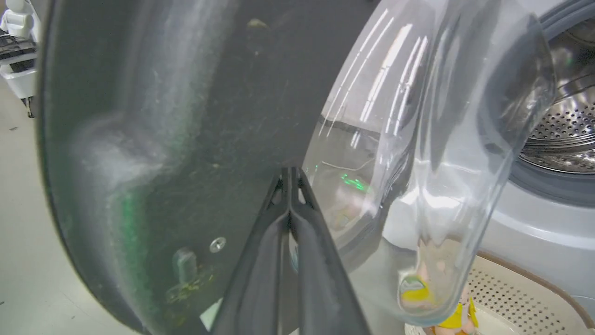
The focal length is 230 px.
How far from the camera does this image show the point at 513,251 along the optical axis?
17.34 inches

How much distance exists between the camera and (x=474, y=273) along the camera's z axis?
489mm

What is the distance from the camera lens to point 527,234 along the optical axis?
410mm

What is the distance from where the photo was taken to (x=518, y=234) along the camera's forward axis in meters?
0.419

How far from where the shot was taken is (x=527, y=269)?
1.435 feet

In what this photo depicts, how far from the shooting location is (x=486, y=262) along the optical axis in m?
0.466
